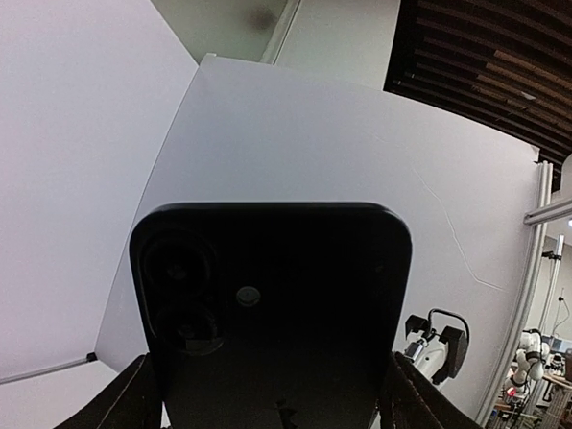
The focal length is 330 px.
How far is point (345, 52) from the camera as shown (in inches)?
59.97

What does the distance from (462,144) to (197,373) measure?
0.870 metres

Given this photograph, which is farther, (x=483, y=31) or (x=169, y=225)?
(x=483, y=31)

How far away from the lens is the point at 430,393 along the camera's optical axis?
2.69 inches

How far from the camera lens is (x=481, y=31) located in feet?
5.099

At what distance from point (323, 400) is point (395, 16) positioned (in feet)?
6.353

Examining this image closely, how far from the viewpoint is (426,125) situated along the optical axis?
0.788 metres

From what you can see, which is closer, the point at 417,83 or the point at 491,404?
the point at 491,404

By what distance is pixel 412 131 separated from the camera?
790 millimetres

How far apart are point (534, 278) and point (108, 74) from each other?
3.672 ft

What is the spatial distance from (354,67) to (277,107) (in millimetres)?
871

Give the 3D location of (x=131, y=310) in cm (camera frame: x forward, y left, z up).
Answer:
(81.0, 42.2, -26.8)

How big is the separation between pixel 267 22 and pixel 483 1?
123.3 centimetres

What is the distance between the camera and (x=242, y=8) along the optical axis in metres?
1.211

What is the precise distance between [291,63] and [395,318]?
1.661 meters

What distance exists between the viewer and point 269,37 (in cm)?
157.9

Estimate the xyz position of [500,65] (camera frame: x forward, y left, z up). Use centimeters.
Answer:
(174.8, -147.8, 99.5)

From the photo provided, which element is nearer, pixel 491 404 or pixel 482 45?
pixel 491 404

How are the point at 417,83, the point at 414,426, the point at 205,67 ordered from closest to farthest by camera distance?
the point at 414,426
the point at 205,67
the point at 417,83

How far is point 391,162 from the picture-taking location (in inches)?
30.85

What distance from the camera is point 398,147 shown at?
2.585 feet

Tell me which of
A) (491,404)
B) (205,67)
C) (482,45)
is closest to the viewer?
(491,404)

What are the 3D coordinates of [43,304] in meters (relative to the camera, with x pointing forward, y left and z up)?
(0.577, 0.541, -0.208)
